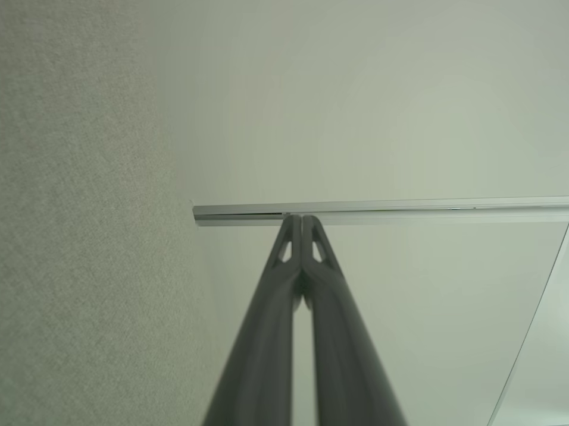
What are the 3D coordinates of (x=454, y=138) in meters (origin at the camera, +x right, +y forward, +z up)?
(0.404, 0.652, 0.179)

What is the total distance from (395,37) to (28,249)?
0.663 m

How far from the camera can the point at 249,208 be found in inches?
30.20

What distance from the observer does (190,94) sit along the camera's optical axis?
2.114ft

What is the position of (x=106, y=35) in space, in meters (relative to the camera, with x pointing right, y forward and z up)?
(-0.151, 0.248, 0.151)

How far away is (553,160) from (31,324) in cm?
97.1

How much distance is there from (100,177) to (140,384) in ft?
0.614

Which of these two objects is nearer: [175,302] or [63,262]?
[63,262]

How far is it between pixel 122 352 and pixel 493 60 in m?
0.799

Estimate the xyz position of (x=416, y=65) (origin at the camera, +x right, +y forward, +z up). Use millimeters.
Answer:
(282, 587, 316)

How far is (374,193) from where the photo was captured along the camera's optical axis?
28.77 inches

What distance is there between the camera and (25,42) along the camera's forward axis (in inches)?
6.74

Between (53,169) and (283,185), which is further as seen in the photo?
(283,185)

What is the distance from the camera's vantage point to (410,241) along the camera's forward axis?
0.789 m

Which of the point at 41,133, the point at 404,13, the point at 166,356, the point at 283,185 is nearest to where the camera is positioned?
the point at 41,133

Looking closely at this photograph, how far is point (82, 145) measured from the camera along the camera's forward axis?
217 millimetres

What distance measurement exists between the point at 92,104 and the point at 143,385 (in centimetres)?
24.6

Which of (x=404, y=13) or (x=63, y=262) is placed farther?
(x=404, y=13)

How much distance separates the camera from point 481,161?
26.51 inches

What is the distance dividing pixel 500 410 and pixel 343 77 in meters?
1.350

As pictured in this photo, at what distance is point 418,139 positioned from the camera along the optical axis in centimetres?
65.9

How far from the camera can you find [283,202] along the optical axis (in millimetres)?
754

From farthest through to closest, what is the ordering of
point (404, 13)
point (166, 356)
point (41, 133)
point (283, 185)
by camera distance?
point (283, 185) > point (404, 13) > point (166, 356) > point (41, 133)
